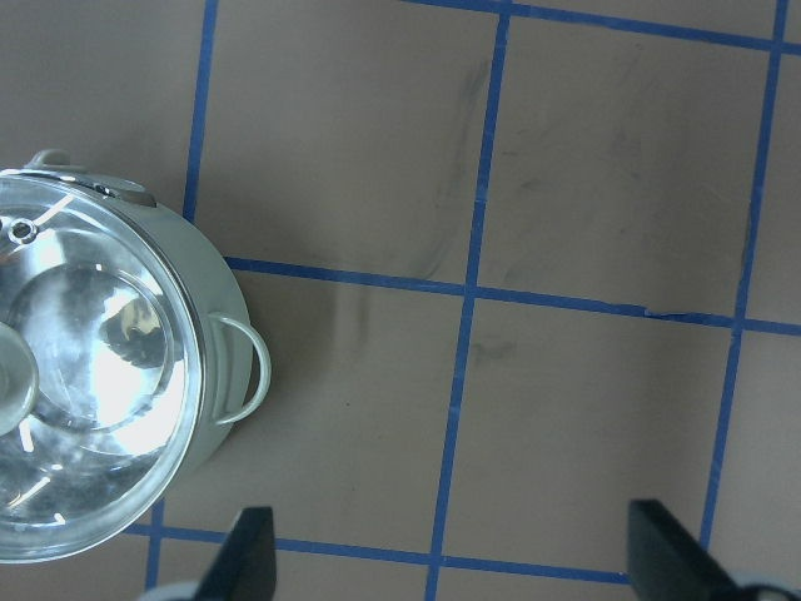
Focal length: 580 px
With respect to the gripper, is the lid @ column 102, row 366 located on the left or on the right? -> That's left.
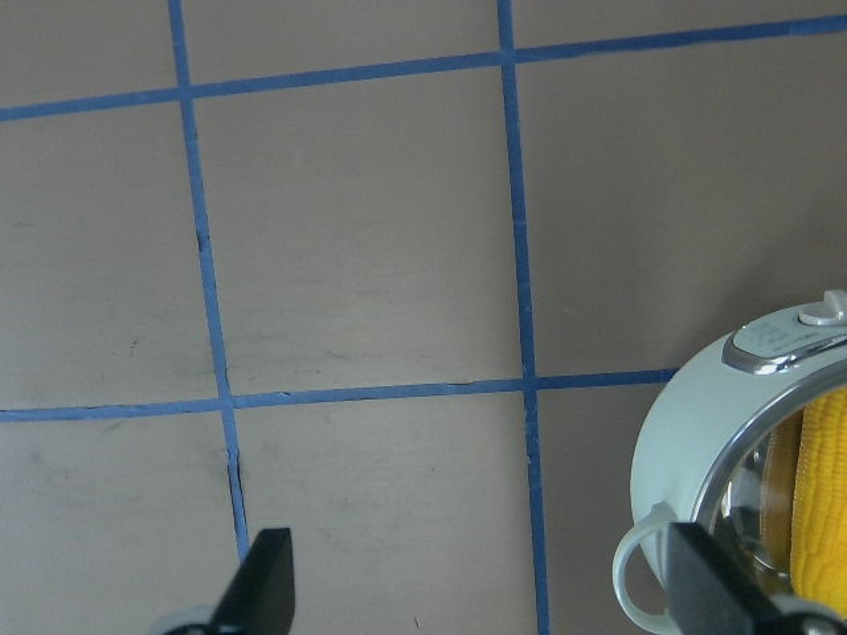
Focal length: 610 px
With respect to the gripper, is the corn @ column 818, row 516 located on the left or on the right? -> That's right.
